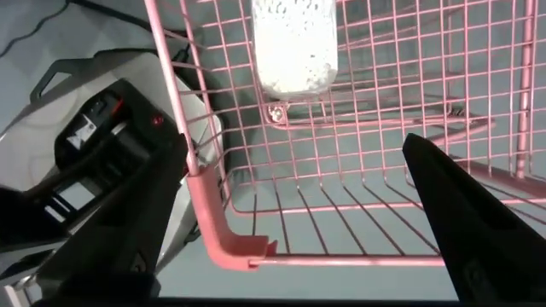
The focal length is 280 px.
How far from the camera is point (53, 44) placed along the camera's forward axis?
3.024 ft

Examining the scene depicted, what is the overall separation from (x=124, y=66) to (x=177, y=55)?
173 millimetres

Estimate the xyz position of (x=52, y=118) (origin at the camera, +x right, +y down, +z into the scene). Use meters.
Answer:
(-0.583, -0.102, 0.733)

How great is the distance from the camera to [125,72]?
2.320ft

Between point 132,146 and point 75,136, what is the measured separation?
0.544 feet

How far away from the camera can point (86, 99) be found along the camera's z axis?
72.4cm

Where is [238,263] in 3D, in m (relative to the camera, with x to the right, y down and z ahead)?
(-0.027, 0.086, 0.223)

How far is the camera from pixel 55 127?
746 millimetres

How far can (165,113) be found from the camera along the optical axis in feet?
2.362

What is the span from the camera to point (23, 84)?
969mm

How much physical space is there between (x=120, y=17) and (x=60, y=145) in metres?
0.422

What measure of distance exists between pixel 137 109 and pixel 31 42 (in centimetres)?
56.3

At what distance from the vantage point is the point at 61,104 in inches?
28.64

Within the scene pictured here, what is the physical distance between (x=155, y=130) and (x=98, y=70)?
210mm

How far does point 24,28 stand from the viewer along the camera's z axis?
911 millimetres

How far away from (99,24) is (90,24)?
3.3 cm

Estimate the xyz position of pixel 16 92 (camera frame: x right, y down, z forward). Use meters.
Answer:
(-0.907, -0.228, 0.980)

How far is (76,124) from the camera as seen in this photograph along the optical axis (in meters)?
0.743
